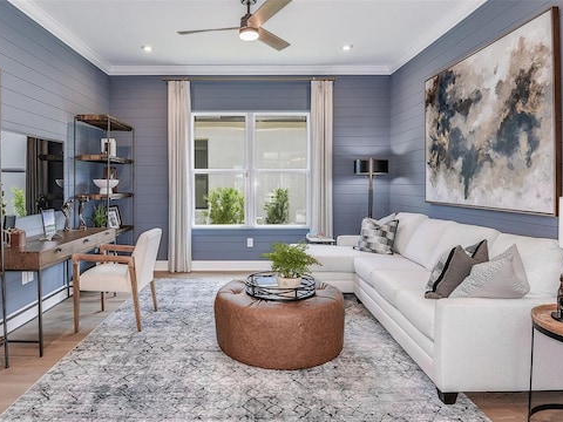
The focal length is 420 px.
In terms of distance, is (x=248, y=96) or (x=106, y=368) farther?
(x=248, y=96)

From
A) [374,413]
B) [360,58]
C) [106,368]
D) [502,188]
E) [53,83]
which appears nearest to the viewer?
[374,413]

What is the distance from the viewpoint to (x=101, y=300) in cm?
413

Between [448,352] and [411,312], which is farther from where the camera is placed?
[411,312]

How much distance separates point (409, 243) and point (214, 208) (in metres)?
2.94

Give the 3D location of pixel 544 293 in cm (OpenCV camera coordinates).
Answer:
(156, 49, 261)

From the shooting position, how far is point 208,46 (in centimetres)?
499

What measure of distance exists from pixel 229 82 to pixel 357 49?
6.03ft

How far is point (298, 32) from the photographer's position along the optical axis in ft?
15.2

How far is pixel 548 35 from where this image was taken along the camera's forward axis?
2915mm

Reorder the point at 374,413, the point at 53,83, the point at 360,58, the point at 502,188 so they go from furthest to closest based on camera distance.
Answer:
the point at 360,58, the point at 53,83, the point at 502,188, the point at 374,413

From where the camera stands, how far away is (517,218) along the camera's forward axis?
3.37 m

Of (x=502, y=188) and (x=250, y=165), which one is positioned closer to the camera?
(x=502, y=188)

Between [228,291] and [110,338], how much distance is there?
1.09 metres

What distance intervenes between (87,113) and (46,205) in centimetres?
163

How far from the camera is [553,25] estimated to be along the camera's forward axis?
9.40ft

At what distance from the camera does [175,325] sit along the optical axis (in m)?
3.66

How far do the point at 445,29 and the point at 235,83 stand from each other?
282cm

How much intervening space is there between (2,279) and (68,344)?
0.77 m

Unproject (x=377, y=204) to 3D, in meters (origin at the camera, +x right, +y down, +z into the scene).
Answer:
(1.39, -0.09, 6.21)

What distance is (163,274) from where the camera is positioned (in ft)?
18.8

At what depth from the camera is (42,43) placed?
3.99m

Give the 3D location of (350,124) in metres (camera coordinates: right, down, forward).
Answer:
(0.98, -1.25, 6.13)
